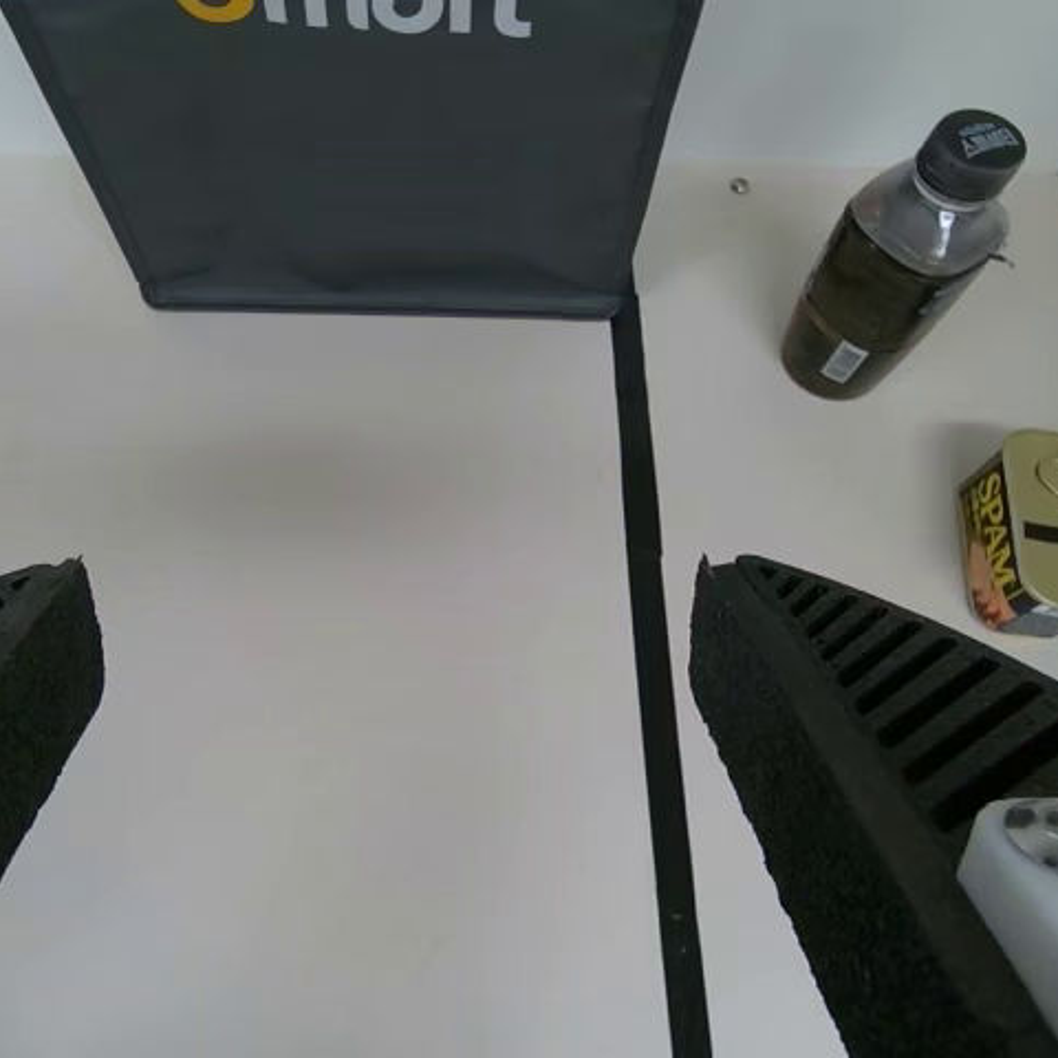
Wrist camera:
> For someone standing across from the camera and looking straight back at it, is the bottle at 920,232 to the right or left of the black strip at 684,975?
left
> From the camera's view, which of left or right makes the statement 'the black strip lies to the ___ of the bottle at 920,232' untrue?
right
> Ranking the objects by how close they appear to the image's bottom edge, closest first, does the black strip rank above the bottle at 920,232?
yes
